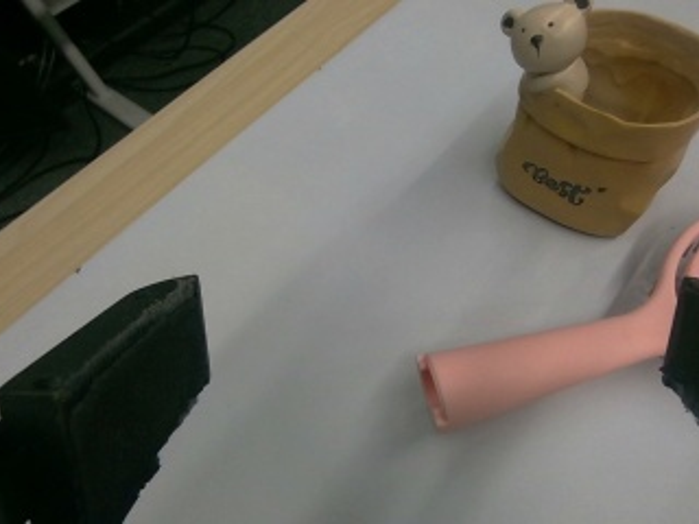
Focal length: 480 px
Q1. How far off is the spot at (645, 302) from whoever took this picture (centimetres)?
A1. approx. 19 cm

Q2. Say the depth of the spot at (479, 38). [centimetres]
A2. approx. 33 cm

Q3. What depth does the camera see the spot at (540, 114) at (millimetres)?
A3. approx. 193 mm

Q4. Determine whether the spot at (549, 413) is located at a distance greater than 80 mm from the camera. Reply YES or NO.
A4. YES

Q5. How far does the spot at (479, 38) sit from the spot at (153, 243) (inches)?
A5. approx. 10 in

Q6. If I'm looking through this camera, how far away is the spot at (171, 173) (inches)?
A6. approx. 13 in

